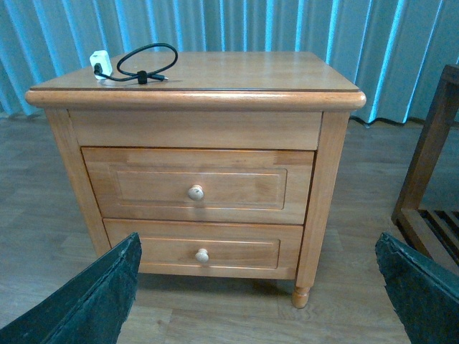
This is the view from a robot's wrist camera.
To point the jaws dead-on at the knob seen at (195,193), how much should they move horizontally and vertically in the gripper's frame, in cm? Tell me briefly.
Move 6.5 centimetres to the left and 18.7 centimetres down.
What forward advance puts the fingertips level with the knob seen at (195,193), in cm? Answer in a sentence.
The forward offset of the knob seen at (195,193) from the gripper's fingertips along the gripper's pointing direction is 31.1 centimetres.
